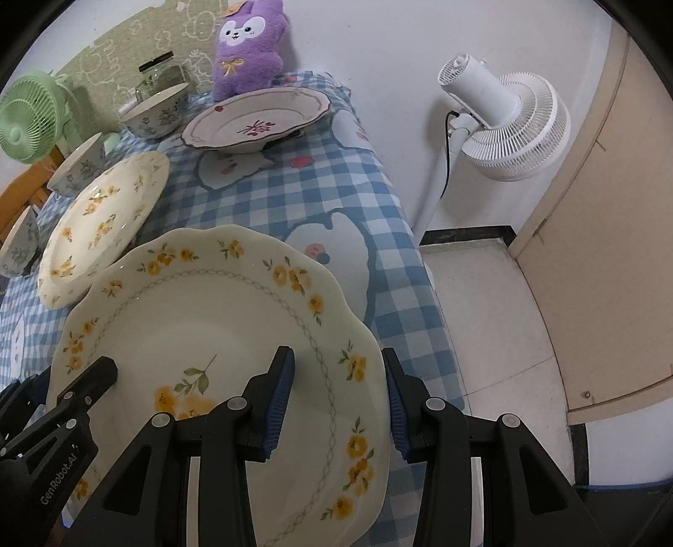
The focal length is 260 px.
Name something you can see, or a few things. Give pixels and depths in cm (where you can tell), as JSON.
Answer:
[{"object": "beige door", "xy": [610, 210]}, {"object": "tiled floor", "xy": [504, 294], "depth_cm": 94.8}, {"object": "oval plate", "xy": [105, 222]}, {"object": "scalloped plate", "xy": [210, 328], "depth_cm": 13.8}, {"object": "white fan", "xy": [504, 121], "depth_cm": 34.0}]

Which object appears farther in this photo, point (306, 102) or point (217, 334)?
point (306, 102)

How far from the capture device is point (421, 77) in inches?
16.96

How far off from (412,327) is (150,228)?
236 millimetres

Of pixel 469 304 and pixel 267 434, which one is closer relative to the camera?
pixel 267 434

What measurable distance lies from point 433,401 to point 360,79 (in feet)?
2.02

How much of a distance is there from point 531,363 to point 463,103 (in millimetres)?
971

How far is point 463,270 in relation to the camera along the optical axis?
39.76 inches

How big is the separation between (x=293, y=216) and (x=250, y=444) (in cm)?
16.1

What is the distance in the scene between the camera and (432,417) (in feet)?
0.23

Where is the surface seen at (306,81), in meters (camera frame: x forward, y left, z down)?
(0.356, 0.051, -0.374)

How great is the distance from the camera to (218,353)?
13.1cm

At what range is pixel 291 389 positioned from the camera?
0.12m

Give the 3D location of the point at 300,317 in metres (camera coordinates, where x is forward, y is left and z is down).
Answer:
(0.129, 0.017, 0.014)

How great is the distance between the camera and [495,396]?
2.508 ft

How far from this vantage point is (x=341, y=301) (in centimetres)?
11.5

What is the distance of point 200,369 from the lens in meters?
0.13

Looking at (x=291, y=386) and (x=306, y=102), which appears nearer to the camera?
(x=291, y=386)
